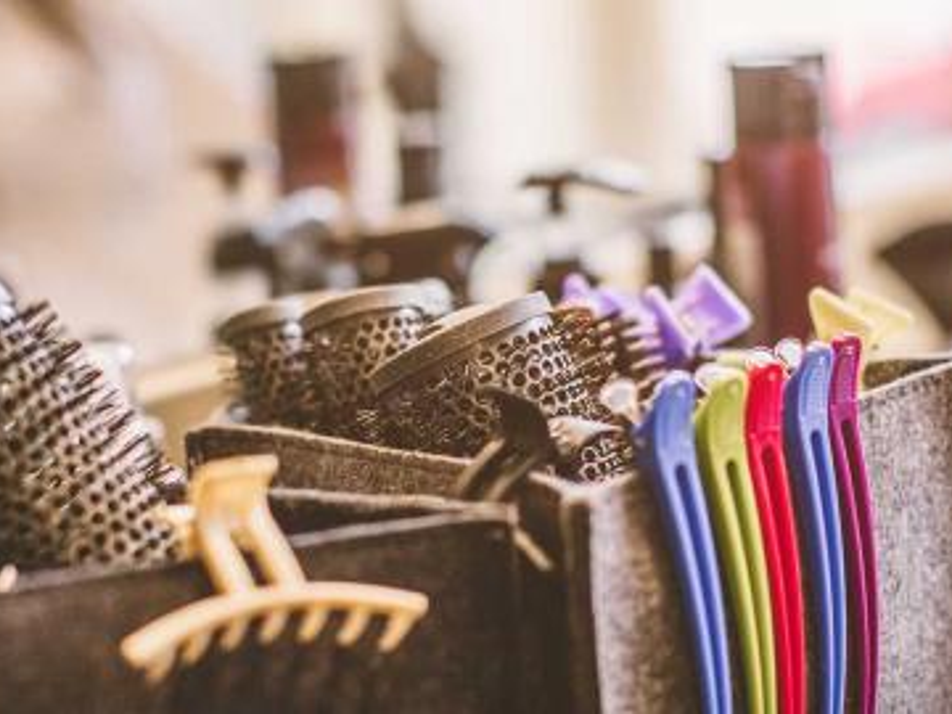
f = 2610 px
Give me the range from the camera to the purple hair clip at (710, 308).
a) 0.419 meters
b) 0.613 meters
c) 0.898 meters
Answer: c
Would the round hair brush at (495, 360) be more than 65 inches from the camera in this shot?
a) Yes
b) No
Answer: b
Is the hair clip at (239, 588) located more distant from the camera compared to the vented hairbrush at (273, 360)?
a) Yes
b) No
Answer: b
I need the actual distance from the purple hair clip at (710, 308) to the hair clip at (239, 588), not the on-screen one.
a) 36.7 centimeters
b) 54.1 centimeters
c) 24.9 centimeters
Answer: c
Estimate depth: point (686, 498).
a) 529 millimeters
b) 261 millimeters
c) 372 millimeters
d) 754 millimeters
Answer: d
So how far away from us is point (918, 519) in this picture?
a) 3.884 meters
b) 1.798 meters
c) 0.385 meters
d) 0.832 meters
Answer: d
